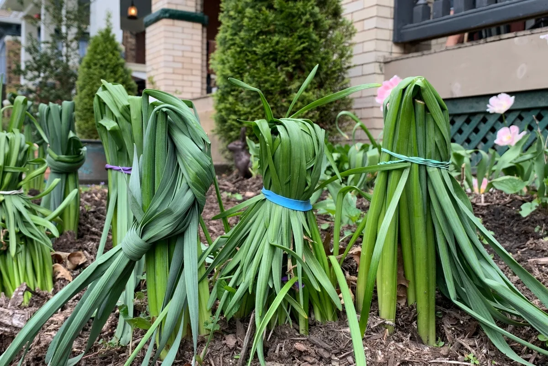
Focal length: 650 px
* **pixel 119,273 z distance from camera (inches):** 67.3
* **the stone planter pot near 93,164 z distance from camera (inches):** 130.8
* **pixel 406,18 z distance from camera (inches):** 139.5
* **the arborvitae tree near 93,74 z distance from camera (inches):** 187.1
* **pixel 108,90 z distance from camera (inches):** 75.1
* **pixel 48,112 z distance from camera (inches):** 82.9
